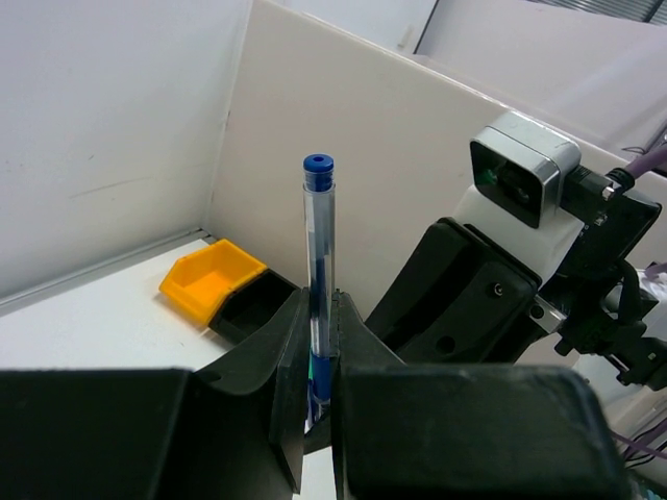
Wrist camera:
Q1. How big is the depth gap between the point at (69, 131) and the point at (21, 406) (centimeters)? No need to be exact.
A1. 61

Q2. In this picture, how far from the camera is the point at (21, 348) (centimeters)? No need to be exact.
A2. 60

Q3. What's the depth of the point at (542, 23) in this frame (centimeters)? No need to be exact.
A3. 172

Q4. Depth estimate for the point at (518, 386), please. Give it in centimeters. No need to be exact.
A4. 3

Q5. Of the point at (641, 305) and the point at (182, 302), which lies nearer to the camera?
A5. point at (641, 305)

